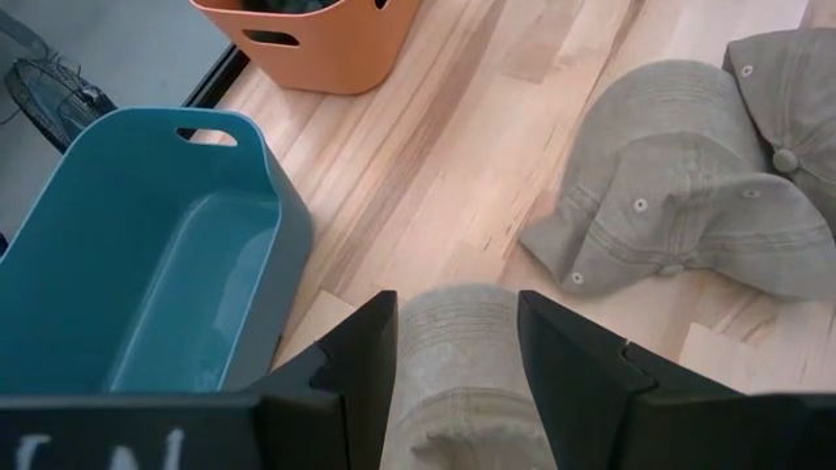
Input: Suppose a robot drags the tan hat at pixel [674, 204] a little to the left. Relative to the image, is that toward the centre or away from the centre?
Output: toward the centre
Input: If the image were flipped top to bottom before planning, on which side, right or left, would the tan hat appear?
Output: right
